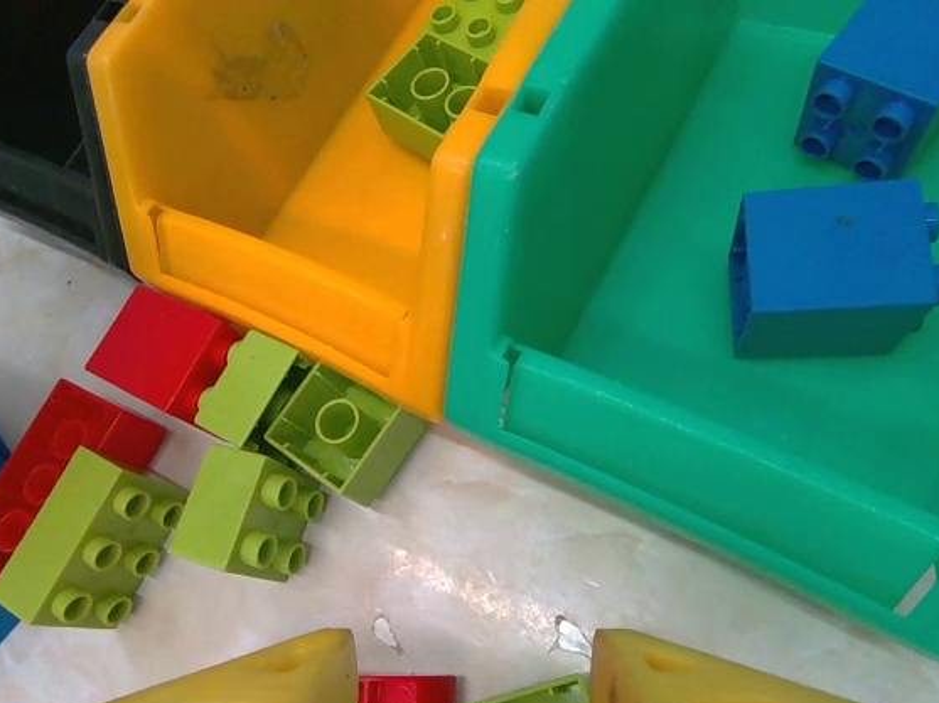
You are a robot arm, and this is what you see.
In a left-to-right mirrored copy of this picture, which half holds the part of the orange-yellow bin near 273,209: left or right?

right

In the camera image, with column numbers increasing rightward, does the lime green brick near 252,506 have a larger or smaller column number than the gripper?

smaller

A vertical line starts at the photo's centre and slides sideways. To reach a side edge without ever crossing the orange-yellow bin near 273,209, which way should it slide, right or left?

right

Suppose a robot drags the lime green brick near 252,506 a little to the left. Relative to the image, is that away from the centre or toward the centre?

away from the centre

